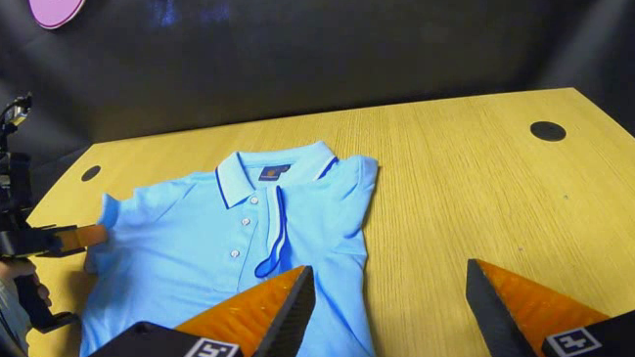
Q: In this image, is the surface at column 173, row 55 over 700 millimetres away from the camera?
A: No.
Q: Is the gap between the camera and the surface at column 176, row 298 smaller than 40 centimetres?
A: Yes.
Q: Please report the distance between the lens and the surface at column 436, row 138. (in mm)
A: 400 millimetres.
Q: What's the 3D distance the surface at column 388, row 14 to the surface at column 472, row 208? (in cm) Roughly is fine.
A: 34 centimetres.
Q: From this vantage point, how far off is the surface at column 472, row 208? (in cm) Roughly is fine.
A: 29 centimetres.
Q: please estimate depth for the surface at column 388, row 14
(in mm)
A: 397 millimetres.
